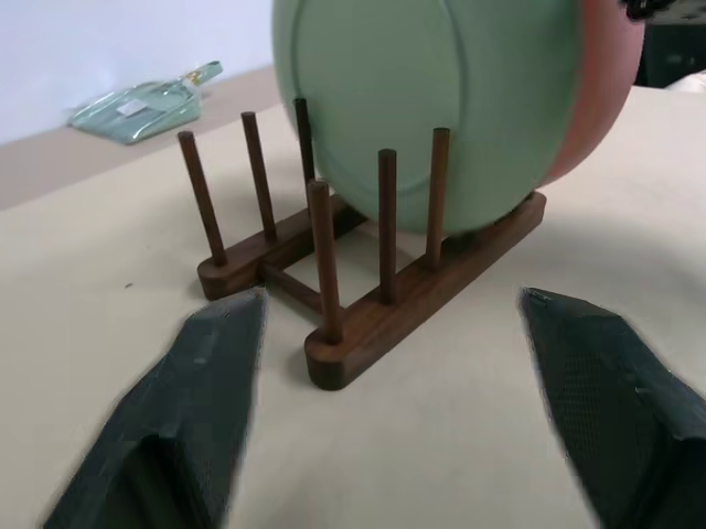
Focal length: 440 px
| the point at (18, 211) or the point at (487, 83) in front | The point at (487, 83) |
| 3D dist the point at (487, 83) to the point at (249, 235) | 18.7 centimeters |
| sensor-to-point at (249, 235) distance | 30.7 centimeters |
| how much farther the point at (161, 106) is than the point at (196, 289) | 26.6 centimeters |
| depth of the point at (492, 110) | 18.9 centimeters |
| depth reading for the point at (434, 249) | 22.9 centimeters |
